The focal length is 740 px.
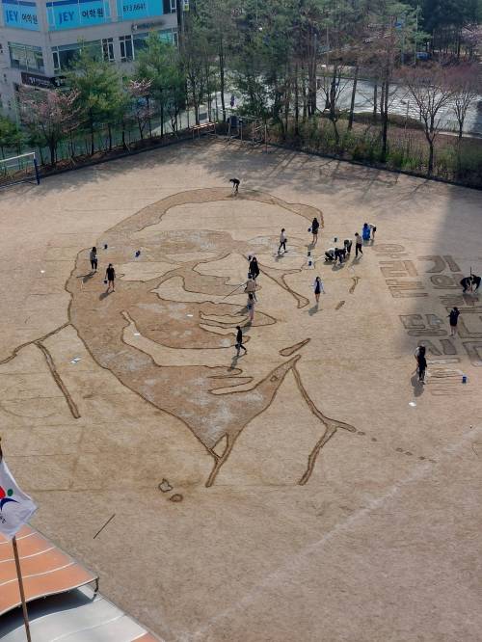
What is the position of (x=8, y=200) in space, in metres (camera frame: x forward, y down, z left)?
(50.81, -8.26, 16.02)

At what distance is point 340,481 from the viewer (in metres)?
25.3

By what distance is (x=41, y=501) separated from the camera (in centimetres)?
2475

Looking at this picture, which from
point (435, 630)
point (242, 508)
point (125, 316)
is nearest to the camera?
point (435, 630)

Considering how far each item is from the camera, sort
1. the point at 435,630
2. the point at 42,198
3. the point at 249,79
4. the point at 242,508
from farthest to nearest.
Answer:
1. the point at 249,79
2. the point at 42,198
3. the point at 242,508
4. the point at 435,630

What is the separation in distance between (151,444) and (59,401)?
4.96 metres

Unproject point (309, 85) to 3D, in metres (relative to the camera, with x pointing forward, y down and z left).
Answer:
(62.00, -19.79, -5.79)

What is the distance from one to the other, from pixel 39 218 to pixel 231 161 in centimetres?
1721

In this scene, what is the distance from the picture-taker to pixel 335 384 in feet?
100

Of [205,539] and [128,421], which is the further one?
[128,421]

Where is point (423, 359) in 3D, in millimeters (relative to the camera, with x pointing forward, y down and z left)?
(29891, 1541, -7393)

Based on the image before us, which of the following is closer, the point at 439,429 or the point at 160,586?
the point at 160,586

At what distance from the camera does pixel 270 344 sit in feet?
110

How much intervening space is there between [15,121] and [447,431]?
47923mm

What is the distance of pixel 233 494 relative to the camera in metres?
24.9

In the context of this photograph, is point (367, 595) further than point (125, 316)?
No

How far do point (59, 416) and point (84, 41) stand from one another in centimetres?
4898

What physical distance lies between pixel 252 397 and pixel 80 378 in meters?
7.40

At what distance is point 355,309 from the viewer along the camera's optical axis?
36.2 metres

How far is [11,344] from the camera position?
33688mm

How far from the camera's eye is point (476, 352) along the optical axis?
32688mm

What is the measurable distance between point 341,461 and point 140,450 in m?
7.29

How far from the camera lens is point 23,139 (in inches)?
2224
